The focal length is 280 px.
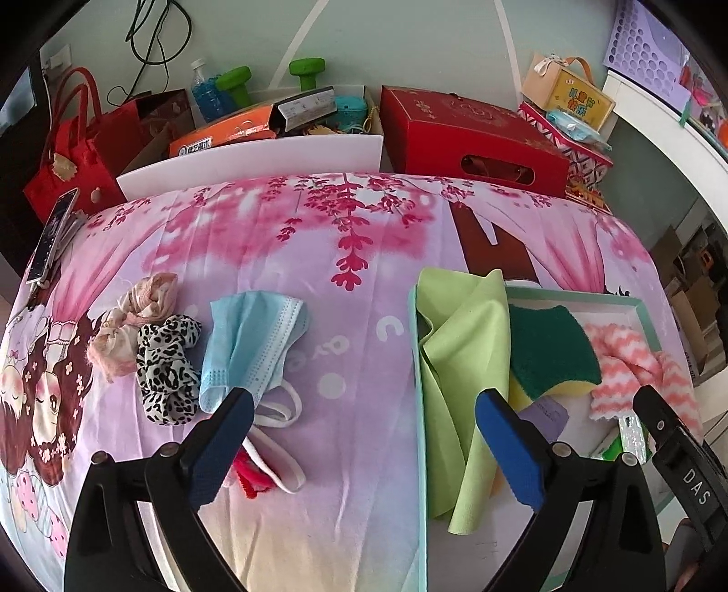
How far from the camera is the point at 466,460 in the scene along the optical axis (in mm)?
137

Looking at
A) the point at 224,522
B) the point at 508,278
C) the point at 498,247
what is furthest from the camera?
the point at 498,247

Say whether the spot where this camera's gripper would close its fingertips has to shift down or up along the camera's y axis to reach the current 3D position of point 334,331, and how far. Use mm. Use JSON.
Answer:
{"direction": "up", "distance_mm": 21}

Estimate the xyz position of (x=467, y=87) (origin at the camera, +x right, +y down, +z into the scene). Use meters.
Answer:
(0.241, -0.519, 0.455)

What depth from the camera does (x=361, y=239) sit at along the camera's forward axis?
9.92 inches

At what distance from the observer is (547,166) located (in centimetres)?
37.2

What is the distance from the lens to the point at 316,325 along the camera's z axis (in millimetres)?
206

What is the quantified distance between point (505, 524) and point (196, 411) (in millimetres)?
227

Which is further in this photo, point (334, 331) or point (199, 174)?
point (199, 174)

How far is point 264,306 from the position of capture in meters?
0.19

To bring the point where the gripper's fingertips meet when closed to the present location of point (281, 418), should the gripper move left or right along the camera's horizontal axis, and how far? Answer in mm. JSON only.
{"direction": "left", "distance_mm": 50}

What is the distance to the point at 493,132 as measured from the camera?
35.0cm

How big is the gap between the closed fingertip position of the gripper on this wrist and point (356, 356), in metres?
0.07

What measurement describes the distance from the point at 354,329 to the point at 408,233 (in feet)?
0.38

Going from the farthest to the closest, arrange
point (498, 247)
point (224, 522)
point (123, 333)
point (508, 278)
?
point (498, 247)
point (508, 278)
point (123, 333)
point (224, 522)

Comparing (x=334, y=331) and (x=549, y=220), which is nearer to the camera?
(x=334, y=331)

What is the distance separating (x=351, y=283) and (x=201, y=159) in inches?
11.03

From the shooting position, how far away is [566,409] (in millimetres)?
173

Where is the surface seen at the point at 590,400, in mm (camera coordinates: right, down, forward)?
(201, 76, 176)

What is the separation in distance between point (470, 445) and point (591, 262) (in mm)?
297

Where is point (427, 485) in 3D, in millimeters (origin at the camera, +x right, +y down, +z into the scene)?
(34, 92, 126)

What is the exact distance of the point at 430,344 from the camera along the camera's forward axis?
0.17 m

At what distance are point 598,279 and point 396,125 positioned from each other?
38.0cm

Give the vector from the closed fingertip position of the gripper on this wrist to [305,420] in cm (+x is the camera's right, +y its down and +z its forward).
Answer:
(-3.6, 3.4, 3.9)

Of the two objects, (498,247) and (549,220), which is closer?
(498,247)

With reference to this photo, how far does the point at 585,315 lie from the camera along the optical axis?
0.22 metres

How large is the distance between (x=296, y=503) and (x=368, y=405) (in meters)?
0.08
